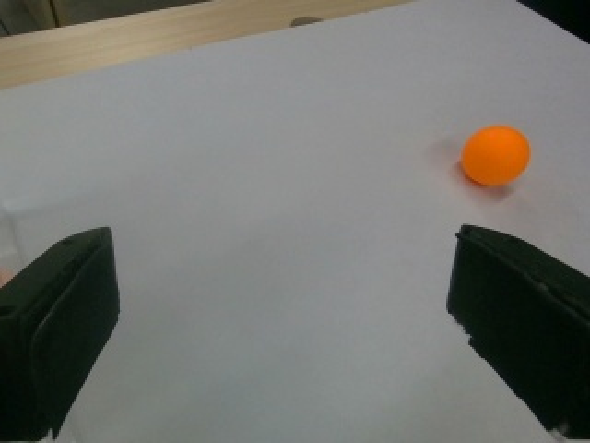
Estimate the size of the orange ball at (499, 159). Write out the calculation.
Actual size ~ 3.7 cm
Edge pixels: (474, 134), (516, 176)
Size in pixels = sqrt((516 - 474)**2 + (176 - 134)**2) = 59 px
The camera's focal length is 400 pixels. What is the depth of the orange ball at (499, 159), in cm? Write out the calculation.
Distance = focal length * actual size / size in pixels = 400 * 3.7 / 59 = 25.1 cm
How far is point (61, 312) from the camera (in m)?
0.070
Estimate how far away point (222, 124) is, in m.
0.287
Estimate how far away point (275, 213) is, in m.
0.247
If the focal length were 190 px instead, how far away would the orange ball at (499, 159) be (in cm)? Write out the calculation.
Distance = focal length * actual size / size in pixels = 190 * 3.7 / 59 = 11.9 cm
